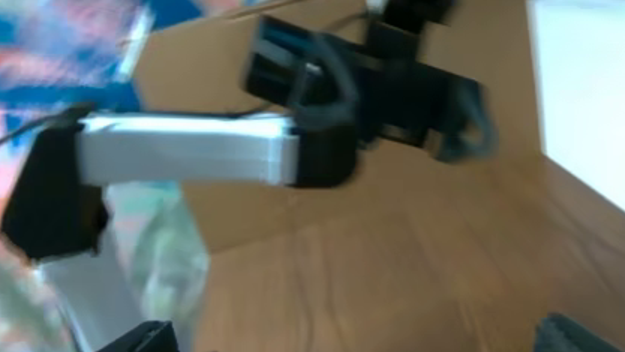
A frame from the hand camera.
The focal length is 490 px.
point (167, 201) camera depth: 1112 millimeters.
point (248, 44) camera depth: 957 millimeters.
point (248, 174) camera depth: 445 millimeters.
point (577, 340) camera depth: 76 millimeters.
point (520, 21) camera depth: 976 millimeters.
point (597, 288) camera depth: 692 millimeters.
